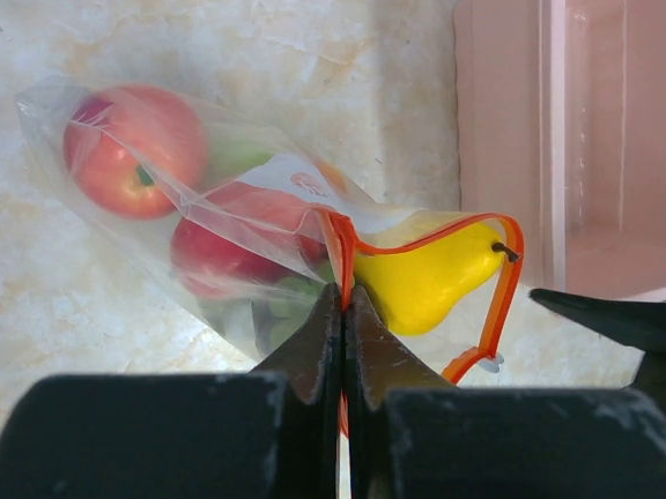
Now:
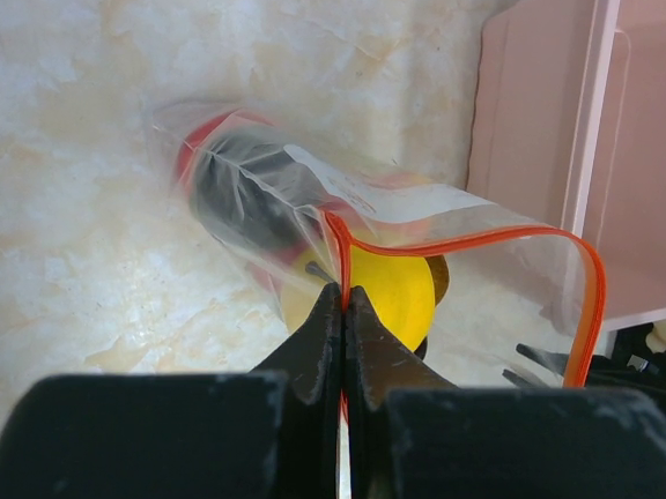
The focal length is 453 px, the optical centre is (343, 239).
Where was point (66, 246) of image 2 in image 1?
[69, 285]
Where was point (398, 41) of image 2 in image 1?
[362, 41]
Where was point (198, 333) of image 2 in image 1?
[203, 352]
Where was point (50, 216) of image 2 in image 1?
[50, 260]
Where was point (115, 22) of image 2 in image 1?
[82, 77]
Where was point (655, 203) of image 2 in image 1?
out of view
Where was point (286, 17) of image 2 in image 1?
[243, 41]
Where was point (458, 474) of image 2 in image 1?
on the gripper
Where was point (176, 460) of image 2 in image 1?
on the gripper
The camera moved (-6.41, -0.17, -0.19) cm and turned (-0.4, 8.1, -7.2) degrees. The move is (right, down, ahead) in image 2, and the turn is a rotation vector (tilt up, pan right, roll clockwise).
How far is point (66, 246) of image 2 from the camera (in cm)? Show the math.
In image 1: (69, 285)
Lens distortion: small
With the camera's turn undone = (69, 285) rotated by (0.4, -8.1, 7.2) degrees = (-31, 244)
Shift in x = -31 − 66 = -97 px
Pixels from centre = -31 − 343 = -374 px
Depth = (focal length × move right − pixels from centre × move ahead) / shift = (453 × (-6.41) − (-374) × (-0.19)) / (-97) = (-2903.73 − 71.06) / (-97) = -2974.79 / (-97) = 30.7 cm
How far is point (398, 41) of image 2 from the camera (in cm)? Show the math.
In image 1: (362, 41)
Lens distortion: small
With the camera's turn undone = (362, 41) rotated by (0.4, -8.1, 7.2) degrees = (323, 37)
Shift in x = 323 − 398 = -75 px
Pixels from centre = 323 − 343 = -20 px
Depth = (focal length × move right − pixels from centre × move ahead) / shift = (453 × (-6.41) − (-20) × (-0.19)) / (-75) = (-2903.73 − 3.8) / (-75) = -2907.53 / (-75) = 38.8 cm
